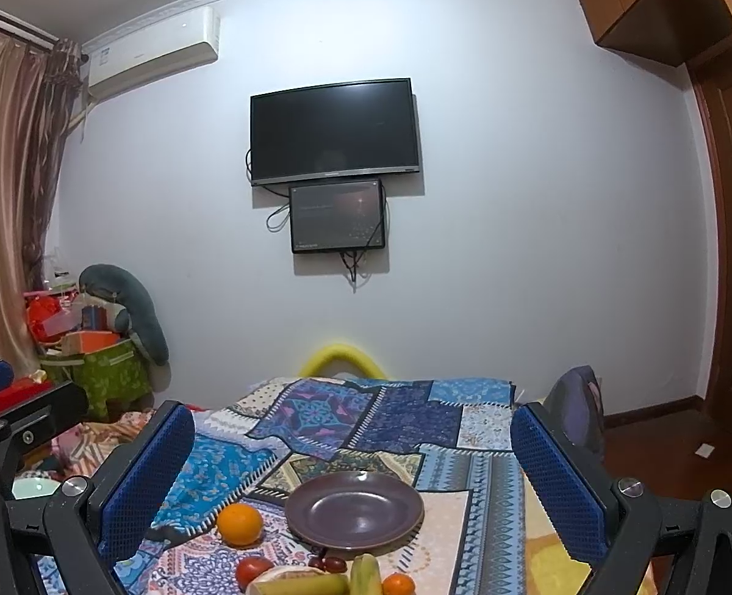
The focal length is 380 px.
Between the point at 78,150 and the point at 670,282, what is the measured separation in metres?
3.414

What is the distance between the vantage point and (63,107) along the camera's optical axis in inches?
58.85

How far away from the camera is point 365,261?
1606 millimetres

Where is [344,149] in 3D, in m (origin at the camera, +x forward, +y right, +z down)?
(1.493, -0.087, -0.620)

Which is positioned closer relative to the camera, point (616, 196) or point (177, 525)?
point (177, 525)

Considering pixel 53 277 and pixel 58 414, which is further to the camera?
pixel 53 277

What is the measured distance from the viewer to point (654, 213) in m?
1.473

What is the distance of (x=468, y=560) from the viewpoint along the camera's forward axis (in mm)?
367

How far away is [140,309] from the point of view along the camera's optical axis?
5.117ft

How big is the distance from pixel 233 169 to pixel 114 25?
1447mm

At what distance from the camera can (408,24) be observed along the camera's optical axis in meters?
1.466

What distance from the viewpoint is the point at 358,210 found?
59.35 inches

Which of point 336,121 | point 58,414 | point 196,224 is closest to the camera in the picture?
point 58,414

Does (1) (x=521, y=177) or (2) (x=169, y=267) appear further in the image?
(2) (x=169, y=267)

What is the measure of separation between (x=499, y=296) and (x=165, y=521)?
1.490 metres

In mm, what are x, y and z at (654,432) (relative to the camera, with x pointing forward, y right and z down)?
(1463, 1537, 700)

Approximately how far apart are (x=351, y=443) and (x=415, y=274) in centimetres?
100.0

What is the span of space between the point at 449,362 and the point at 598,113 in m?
1.441

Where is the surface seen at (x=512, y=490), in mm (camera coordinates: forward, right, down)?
(491, 227, 292)

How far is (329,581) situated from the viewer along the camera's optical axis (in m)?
0.310

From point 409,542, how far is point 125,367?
1.599 metres

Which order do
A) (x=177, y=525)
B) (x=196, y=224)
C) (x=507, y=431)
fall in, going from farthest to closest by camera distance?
(x=196, y=224) → (x=507, y=431) → (x=177, y=525)

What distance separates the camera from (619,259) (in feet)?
4.975
